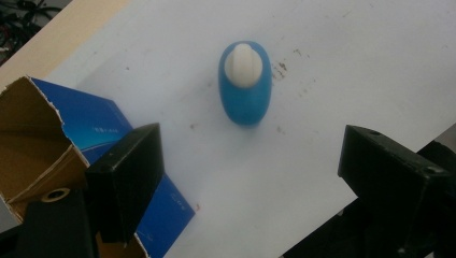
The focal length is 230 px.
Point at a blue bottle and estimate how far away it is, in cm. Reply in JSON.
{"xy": [244, 66], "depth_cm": 19.4}
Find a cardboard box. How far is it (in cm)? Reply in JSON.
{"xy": [63, 125], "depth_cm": 24.6}
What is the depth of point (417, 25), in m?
0.359
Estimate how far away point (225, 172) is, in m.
0.386
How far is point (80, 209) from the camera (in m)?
0.061
